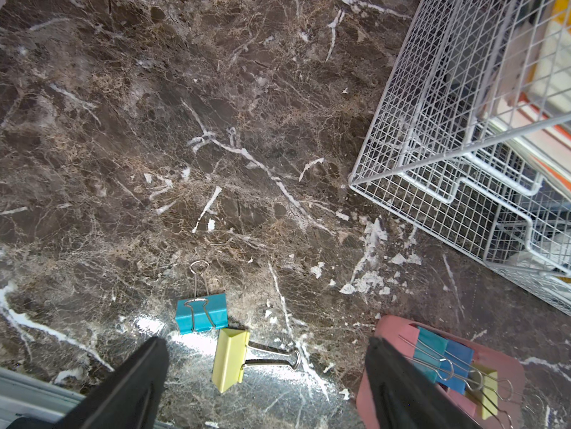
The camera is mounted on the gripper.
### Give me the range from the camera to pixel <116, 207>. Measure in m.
0.237 m

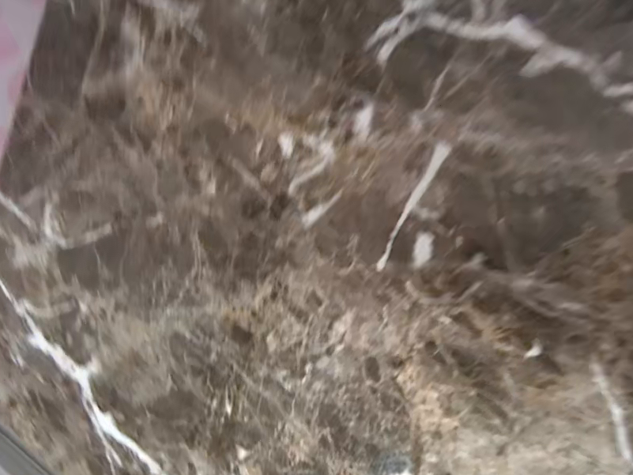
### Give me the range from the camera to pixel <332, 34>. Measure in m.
0.254 m

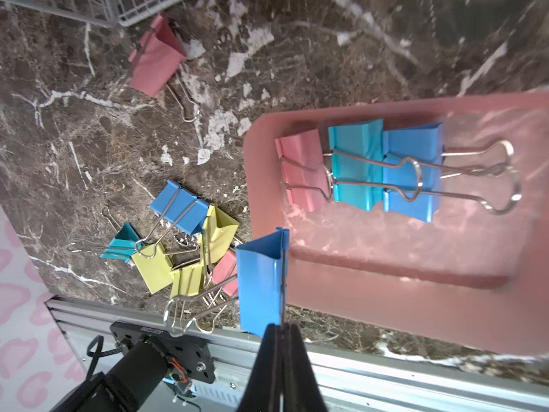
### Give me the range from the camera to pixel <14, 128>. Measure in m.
0.313 m

